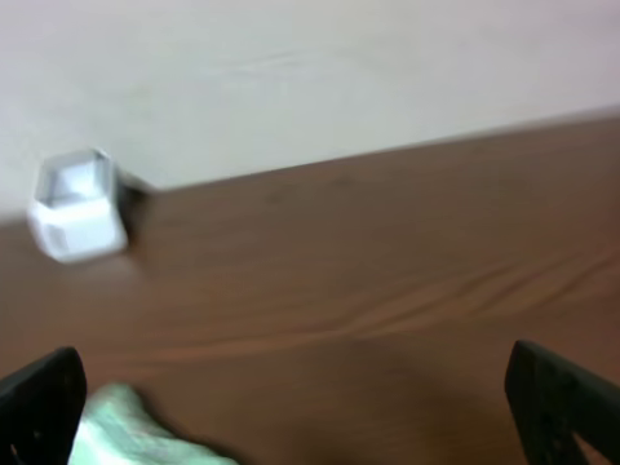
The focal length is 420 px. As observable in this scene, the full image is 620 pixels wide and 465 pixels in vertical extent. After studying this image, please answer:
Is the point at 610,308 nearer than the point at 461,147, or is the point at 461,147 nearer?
the point at 610,308

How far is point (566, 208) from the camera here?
43.9 cm

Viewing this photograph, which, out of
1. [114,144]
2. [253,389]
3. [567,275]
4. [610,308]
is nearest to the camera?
[253,389]

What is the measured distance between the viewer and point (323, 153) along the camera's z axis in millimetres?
609

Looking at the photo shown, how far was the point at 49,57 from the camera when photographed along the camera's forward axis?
0.504 metres

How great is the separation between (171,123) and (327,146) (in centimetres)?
22.0

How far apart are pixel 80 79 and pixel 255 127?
0.761ft

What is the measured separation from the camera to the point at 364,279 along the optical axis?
15.14 inches

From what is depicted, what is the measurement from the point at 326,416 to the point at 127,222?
38.6 centimetres

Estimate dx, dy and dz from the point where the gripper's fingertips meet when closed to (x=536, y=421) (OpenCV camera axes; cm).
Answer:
(5.2, 0.5, -0.6)

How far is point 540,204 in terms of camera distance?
453 millimetres

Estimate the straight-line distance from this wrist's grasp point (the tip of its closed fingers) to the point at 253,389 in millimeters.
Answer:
219

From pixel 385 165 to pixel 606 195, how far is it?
0.250 m

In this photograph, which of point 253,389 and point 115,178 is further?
point 115,178

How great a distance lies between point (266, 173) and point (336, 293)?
29.3 cm

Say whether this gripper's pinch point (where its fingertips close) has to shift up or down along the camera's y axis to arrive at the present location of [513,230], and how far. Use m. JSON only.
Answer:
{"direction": "up", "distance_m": 0.036}

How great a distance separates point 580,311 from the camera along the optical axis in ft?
1.056

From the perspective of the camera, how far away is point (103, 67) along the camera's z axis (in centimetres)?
51.7

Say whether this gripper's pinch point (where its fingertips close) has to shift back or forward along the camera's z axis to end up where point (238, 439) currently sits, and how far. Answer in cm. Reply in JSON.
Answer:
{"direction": "forward", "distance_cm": 17.0}

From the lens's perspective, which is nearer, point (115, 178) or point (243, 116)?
point (115, 178)

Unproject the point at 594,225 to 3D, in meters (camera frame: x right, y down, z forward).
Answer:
(0.270, -0.007, 0.410)

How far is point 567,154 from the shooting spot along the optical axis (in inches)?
21.39

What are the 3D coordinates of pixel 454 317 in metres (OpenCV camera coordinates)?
(0.112, 0.066, 0.333)

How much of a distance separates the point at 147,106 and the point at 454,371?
0.484m

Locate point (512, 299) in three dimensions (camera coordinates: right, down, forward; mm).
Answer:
(161, 53, 342)

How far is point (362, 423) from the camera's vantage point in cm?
26.6

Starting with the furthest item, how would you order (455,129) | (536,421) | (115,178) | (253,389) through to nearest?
(455,129)
(115,178)
(253,389)
(536,421)
